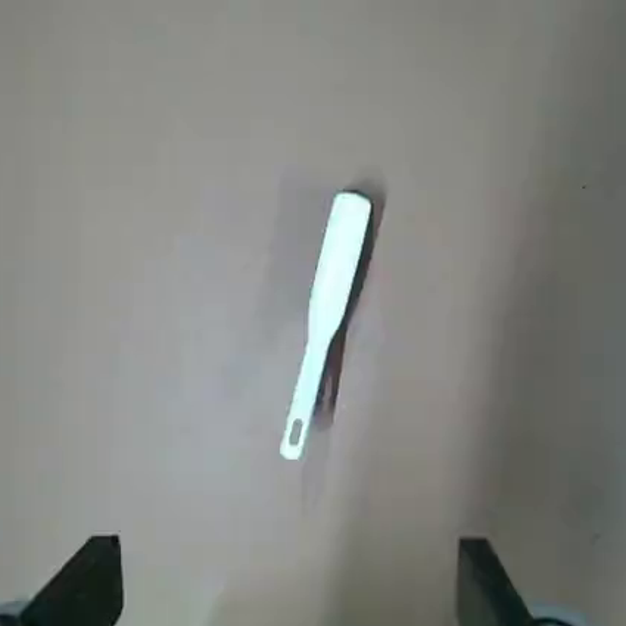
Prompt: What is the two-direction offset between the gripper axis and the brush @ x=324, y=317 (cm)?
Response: Go 0.2 cm to the right and 4.1 cm up.

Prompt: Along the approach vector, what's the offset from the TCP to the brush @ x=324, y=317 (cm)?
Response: I'd say 44.0 cm.

